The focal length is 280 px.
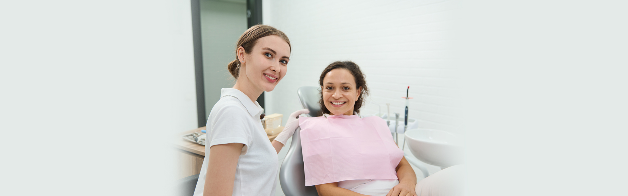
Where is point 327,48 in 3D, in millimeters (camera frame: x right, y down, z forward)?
(152, -573, 3203)

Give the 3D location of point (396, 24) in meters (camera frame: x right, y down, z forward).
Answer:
(0.75, -0.67, 2.55)

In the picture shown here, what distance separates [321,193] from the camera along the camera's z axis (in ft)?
4.17

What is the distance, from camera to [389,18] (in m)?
2.59

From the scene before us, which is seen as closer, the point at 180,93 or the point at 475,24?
the point at 475,24

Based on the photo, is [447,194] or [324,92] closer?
[447,194]

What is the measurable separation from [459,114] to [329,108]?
134 centimetres

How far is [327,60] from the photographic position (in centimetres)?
321

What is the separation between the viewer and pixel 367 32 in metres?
2.79

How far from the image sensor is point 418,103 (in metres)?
2.52

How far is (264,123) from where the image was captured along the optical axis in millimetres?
2076

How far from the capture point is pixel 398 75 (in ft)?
8.57

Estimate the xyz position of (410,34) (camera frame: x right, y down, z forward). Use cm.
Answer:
(86, -56, 246)

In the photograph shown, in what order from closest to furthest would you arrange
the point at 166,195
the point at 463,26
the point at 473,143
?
the point at 166,195 < the point at 473,143 < the point at 463,26

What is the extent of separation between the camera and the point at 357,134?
1.46 metres

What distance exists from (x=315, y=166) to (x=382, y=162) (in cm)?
32

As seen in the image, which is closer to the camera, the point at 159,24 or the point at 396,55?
the point at 159,24

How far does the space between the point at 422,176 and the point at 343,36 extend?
162 centimetres

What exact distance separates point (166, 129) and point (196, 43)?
3.77 ft

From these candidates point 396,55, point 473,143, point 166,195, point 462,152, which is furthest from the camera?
point 396,55

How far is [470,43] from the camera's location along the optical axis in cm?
124

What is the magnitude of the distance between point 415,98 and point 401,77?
236 mm

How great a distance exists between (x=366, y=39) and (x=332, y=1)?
0.66 m
